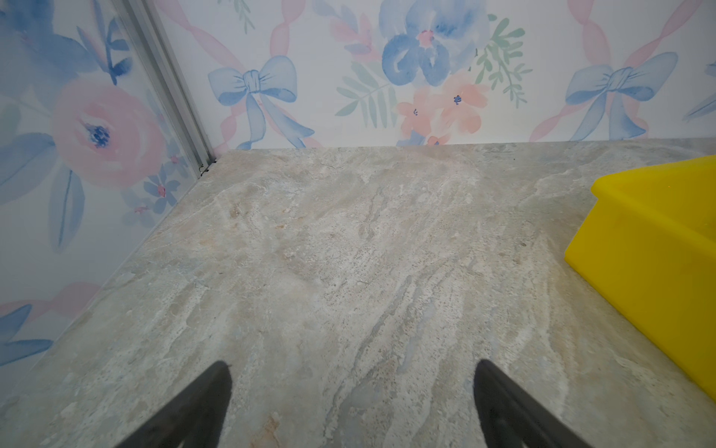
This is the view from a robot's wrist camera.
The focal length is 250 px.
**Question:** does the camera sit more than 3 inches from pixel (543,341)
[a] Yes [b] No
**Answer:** a

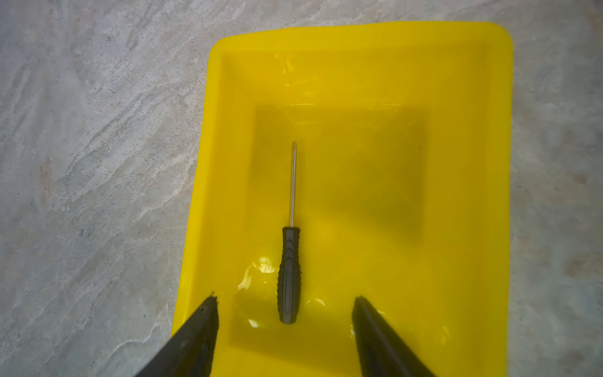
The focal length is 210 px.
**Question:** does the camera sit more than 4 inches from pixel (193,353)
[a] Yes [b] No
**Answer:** b

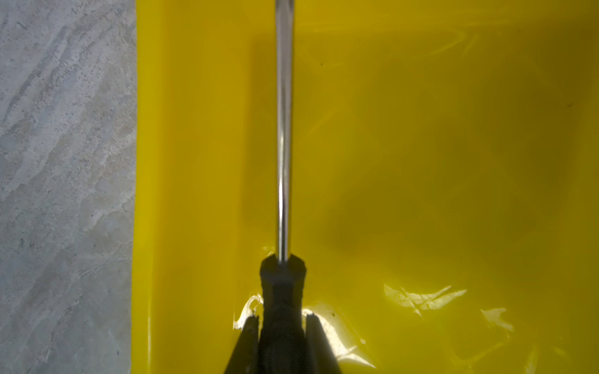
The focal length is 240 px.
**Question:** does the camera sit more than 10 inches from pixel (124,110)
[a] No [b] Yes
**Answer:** a

